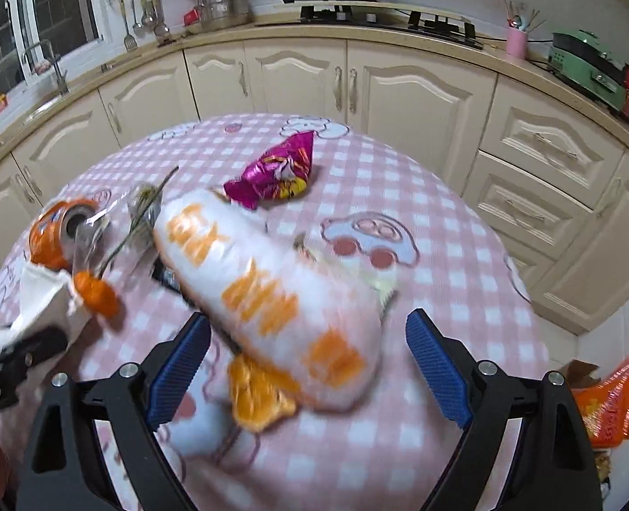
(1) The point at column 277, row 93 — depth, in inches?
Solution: 31.9 in
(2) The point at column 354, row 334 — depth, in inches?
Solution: 3.9 in
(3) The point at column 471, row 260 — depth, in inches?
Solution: 6.5 in
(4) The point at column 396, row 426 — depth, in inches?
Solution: 4.3 in
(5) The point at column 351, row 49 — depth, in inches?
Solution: 22.5 in
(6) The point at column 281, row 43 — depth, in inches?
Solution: 25.6 in
